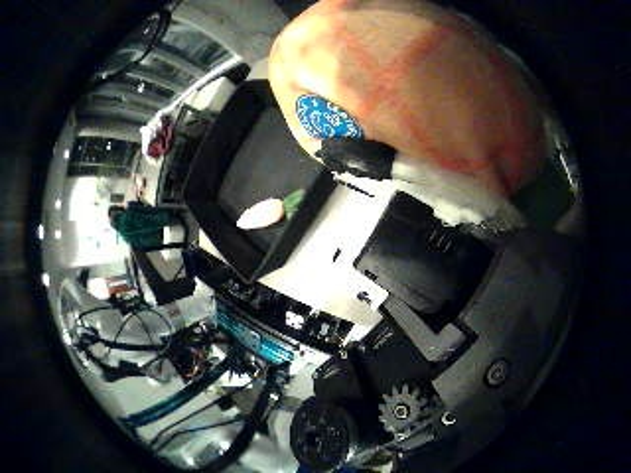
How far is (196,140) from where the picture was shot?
1.55 meters

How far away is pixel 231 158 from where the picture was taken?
0.43 m

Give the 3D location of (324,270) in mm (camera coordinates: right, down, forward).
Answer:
(28, 95, 368)

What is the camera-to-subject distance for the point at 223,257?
0.982ft

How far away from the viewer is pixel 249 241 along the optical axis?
414 mm

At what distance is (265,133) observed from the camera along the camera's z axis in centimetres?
39.6

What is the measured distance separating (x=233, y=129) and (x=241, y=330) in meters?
0.65

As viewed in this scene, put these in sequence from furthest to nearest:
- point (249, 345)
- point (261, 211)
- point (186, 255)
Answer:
point (186, 255) → point (249, 345) → point (261, 211)

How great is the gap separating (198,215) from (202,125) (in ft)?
7.67

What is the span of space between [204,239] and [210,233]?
27.6 cm

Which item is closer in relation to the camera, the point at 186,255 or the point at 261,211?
the point at 261,211

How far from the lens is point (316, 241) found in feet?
1.22

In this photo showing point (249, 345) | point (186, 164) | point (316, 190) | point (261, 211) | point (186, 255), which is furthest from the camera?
point (186, 164)

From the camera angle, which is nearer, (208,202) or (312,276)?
(312,276)

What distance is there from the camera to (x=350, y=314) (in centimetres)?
34.9

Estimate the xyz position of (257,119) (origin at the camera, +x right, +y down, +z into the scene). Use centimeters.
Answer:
(-18.7, -38.2, 39.8)

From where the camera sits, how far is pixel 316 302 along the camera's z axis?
0.38 meters

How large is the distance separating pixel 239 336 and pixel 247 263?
1.018ft

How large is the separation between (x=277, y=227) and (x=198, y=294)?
0.44m

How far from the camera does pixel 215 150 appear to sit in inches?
14.47

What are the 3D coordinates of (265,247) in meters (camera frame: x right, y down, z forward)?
(-0.137, 0.040, 0.409)

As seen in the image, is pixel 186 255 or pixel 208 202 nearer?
pixel 208 202

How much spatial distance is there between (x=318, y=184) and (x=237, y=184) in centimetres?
33.5
